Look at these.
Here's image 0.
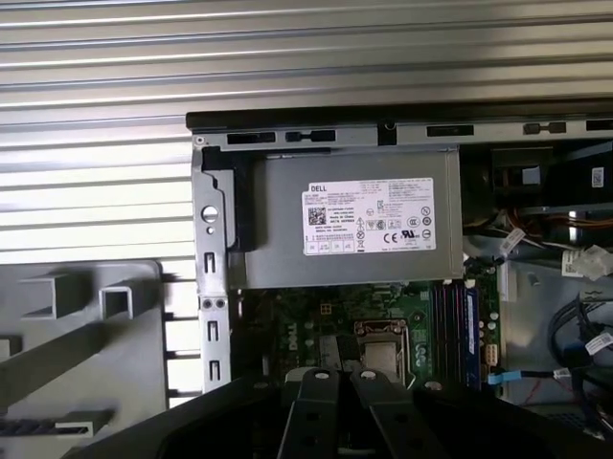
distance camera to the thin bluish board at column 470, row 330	34.8 centimetres
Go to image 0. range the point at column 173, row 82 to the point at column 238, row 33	8.0 centimetres
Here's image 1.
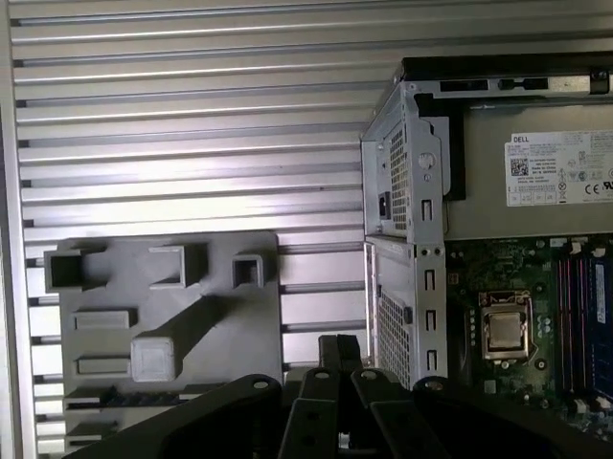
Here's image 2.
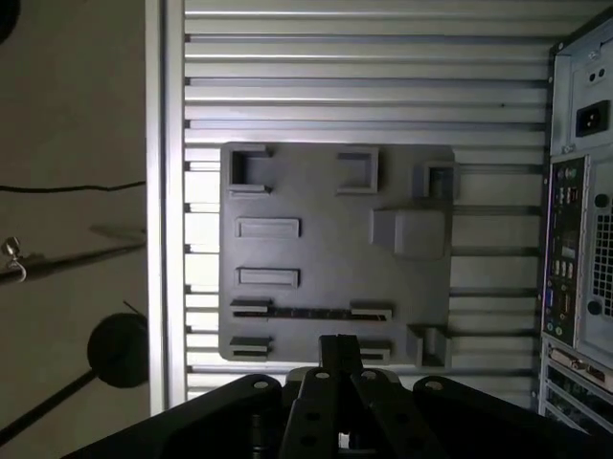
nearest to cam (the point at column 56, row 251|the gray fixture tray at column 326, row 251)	the gray fixture tray at column 326, row 251
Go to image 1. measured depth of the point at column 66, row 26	37.2 centimetres
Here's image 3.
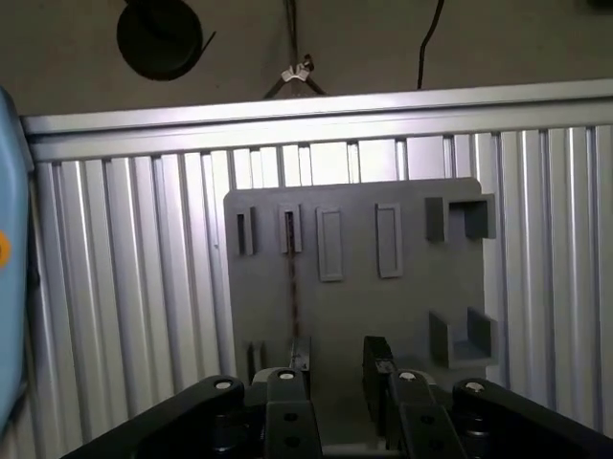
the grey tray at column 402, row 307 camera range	30.8 centimetres
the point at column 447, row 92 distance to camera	30.5 centimetres
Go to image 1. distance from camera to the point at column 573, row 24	36.7 centimetres
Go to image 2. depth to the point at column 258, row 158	35.0 centimetres
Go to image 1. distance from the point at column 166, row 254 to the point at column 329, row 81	23.4 centimetres
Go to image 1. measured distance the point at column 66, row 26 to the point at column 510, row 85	40.8 centimetres
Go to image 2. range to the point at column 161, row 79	35.6 centimetres
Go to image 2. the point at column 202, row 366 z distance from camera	37.1 centimetres
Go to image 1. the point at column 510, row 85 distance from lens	20.8 centimetres
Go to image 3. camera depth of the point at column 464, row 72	110.9 centimetres
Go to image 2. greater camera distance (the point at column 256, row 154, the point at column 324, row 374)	the point at column 256, row 154
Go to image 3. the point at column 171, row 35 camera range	105.5 centimetres
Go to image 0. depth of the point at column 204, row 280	20.8 centimetres
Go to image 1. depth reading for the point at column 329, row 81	37.0 centimetres
